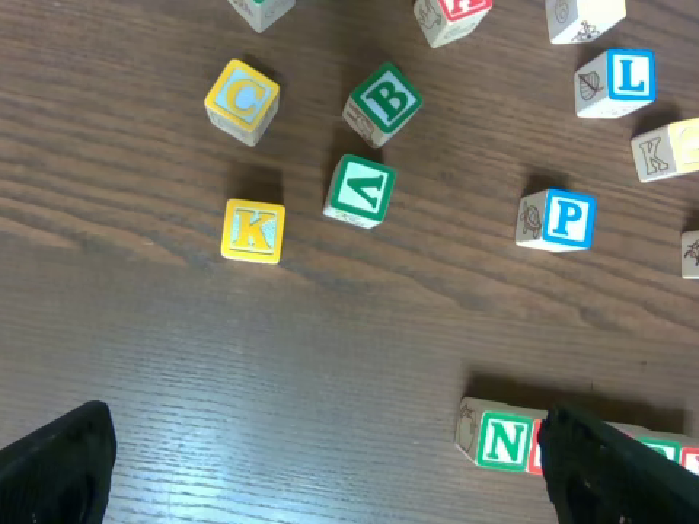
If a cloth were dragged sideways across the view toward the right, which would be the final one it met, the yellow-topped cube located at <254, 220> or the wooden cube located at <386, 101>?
The wooden cube.
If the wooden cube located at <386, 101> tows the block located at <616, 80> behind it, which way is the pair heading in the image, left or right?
Left.
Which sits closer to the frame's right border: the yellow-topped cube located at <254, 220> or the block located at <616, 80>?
The block.
